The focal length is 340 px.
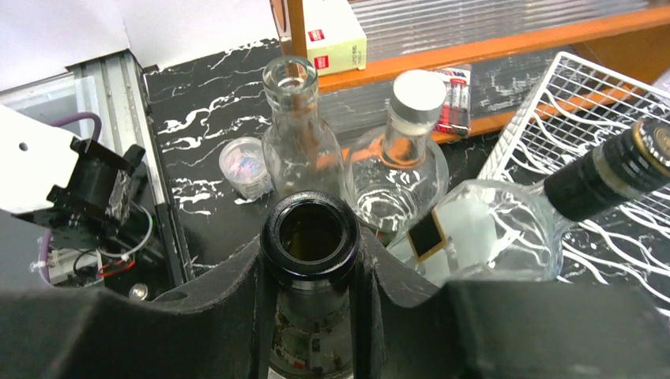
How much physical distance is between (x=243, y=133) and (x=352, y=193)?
0.25m

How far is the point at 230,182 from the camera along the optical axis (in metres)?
0.41

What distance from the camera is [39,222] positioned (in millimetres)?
290

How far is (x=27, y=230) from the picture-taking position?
16.32 inches

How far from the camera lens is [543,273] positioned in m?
0.17

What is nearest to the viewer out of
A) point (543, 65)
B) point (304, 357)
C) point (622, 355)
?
point (622, 355)

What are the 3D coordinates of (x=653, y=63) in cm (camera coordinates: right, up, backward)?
(42.3, 17.2, -45.1)

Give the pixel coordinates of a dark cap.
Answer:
(602,175)

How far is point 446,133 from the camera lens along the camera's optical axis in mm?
455

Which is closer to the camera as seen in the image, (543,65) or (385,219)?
(385,219)

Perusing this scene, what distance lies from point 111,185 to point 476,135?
44.3cm

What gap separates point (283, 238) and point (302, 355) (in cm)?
5.2

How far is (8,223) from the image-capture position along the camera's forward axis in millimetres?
419

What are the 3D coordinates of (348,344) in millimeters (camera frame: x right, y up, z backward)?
(5, -61, -138)

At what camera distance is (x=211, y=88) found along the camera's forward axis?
1.710ft

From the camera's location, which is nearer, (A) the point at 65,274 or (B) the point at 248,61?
(A) the point at 65,274

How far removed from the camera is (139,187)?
44.0 cm

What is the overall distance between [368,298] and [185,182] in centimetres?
41.3
